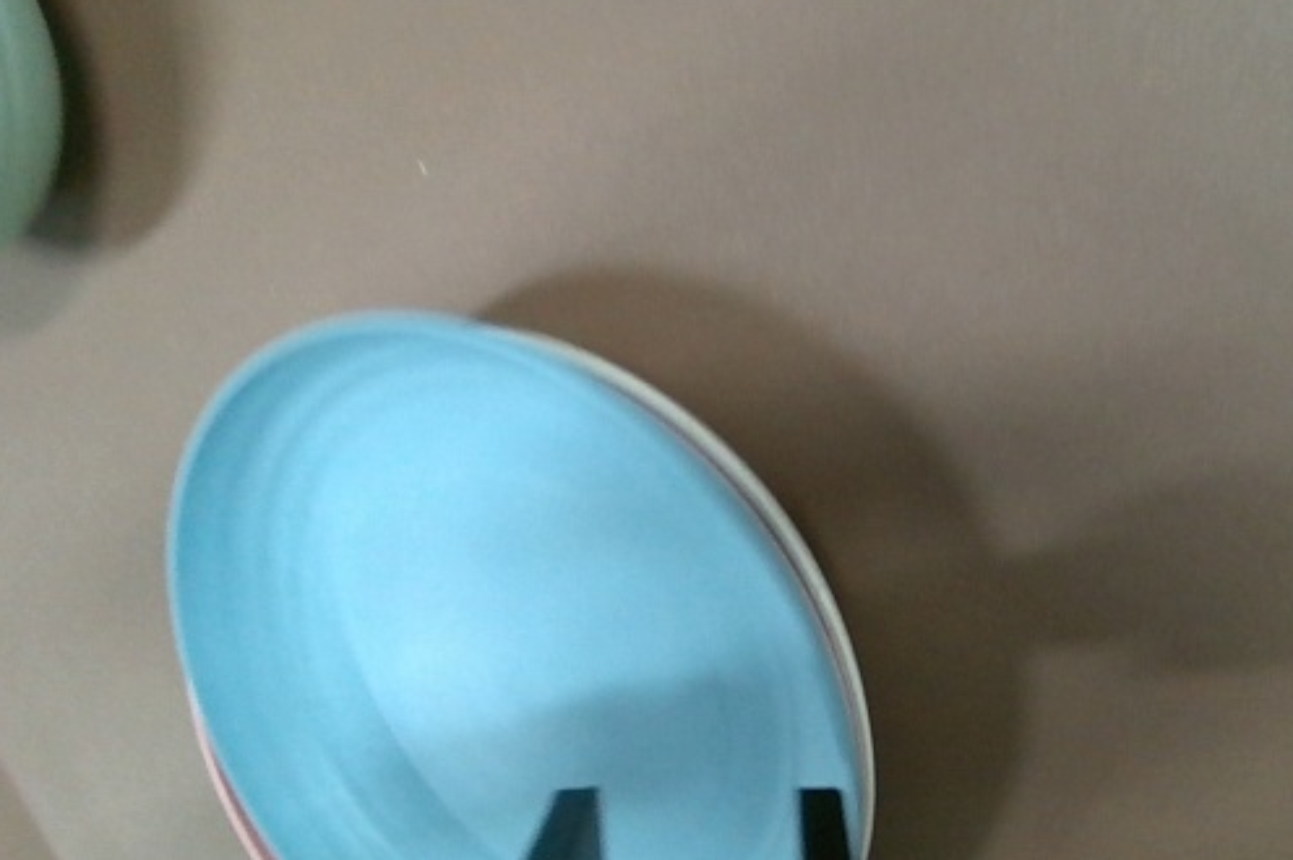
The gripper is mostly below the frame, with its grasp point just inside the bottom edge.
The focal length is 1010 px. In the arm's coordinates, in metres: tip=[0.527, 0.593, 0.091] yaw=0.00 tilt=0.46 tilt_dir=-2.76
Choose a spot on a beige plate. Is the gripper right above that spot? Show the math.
Beige plate: pixel (848, 678)
Going straight down, the gripper lands at: (850, 653)
Error right in the picture ≈ 0.011 m
Error up in the picture ≈ 0.012 m (as if seen from straight overhead; perspective puts the point's pixel below the landing spot)
Picture right, in the arm's axes = (cos(yaw), sin(yaw)) = (cos(0.00), sin(0.00)) = (1.000, 0.000)
Picture up, in the arm's axes = (-sin(yaw), cos(yaw)) = (0.000, 1.000)
Move = error right * picture right + error up * picture up = 0.011 * (1.000, 0.000) + 0.012 * (0.000, 1.000) = (0.011, 0.012) m
New position = tip + move = (0.527, 0.593) + (0.011, 0.012) = (0.538, 0.605) m
Distance to move = sqrt(0.011^2 + 0.012^2) = 0.016 m
Lined up (within 0.02 m)? 0.016 < 0.02, so yes
